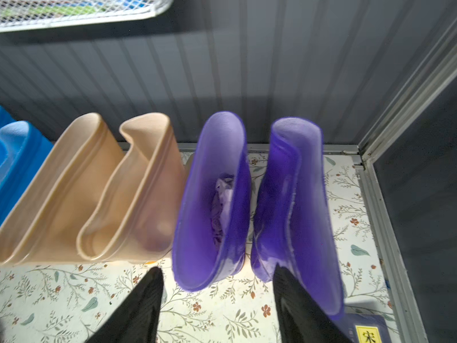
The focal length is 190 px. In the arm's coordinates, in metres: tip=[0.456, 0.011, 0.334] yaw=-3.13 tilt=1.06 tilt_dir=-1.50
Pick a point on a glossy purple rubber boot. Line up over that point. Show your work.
Glossy purple rubber boot: at (294, 238)
Where the gripper would land: (240, 299)
Error right in the image ≈ 0.051 m
Error up in the image ≈ 0.030 m
Image right, in the arm's axes = (cos(yaw), sin(yaw)) = (cos(-3.13), sin(-3.13)) = (-1.000, -0.012)
Image up, in the arm's axes = (-sin(yaw), cos(yaw)) = (0.012, -1.000)
Move = error right · image right + error up · image up = 0.051 · (-1.000, -0.012) + 0.030 · (0.012, -1.000) = (-0.051, -0.031) m
Goal = tip + move = (0.456, 0.011) + (-0.051, -0.031) = (0.405, -0.020) m
Length of the move = √((-0.051)² + (-0.031)²) = 0.060 m
Lined up before moving (within 0.02 m)? 0.060 ≥ 0.02, so no
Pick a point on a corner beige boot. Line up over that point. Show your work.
Corner beige boot: at (35, 237)
Where the gripper would land: (240, 299)
Error right in the image ≈ -0.184 m
Error up in the image ≈ 0.039 m
Image right, in the arm's axes = (cos(yaw), sin(yaw)) = (cos(-3.13), sin(-3.13)) = (-1.000, -0.012)
Image up, in the arm's axes = (-sin(yaw), cos(yaw)) = (0.012, -1.000)
Move = error right · image right + error up · image up = -0.184 · (-1.000, -0.012) + 0.039 · (0.012, -1.000) = (0.184, -0.037) m
Goal = tip + move = (0.456, 0.011) + (0.184, -0.037) = (0.640, -0.026) m
Length of the move = √(0.184² + (-0.037)²) = 0.188 m
Lined up before moving (within 0.02 m)? 0.188 ≥ 0.02, so no
